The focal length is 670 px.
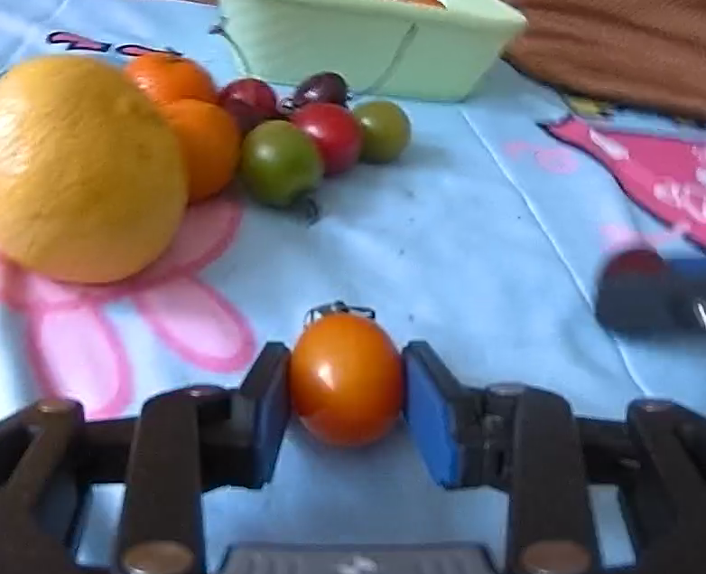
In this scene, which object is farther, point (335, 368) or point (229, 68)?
point (229, 68)

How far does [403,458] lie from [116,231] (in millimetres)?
92

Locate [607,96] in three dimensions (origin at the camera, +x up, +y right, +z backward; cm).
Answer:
(12.5, 17.2, -41.8)

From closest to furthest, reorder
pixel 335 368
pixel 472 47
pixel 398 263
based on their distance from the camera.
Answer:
pixel 335 368 < pixel 398 263 < pixel 472 47

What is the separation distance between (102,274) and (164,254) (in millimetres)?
31

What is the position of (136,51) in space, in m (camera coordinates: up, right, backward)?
(0.126, -0.118, -0.336)

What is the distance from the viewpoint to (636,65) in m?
0.512

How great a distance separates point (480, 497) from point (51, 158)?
132mm

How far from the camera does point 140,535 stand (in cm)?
6.6

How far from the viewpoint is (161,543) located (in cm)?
6.5

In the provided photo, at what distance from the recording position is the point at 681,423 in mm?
93

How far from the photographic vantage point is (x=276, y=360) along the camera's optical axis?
141mm

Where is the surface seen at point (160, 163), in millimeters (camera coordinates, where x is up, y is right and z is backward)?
(32, -52, -174)

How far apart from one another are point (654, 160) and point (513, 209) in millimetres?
136

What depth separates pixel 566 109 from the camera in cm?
38.6

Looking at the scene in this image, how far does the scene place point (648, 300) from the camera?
19.3 cm

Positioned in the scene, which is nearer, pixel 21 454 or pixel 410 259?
pixel 21 454

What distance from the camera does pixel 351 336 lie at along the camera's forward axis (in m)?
0.144

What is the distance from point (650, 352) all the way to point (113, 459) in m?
0.175

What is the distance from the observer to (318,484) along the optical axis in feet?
0.497

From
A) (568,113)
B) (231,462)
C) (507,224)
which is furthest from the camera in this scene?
(568,113)

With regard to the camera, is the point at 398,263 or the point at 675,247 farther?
the point at 675,247

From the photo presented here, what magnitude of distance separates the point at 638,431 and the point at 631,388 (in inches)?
4.37
